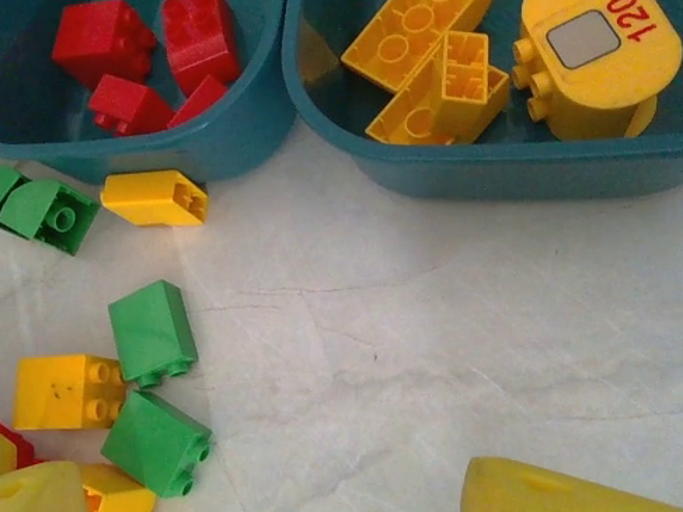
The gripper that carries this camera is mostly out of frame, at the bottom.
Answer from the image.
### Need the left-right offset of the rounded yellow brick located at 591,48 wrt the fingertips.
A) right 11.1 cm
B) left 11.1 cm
A

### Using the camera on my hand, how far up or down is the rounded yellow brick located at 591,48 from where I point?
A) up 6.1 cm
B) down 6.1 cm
A

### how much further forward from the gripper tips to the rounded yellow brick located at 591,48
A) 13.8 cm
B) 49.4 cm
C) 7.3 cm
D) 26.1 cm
A

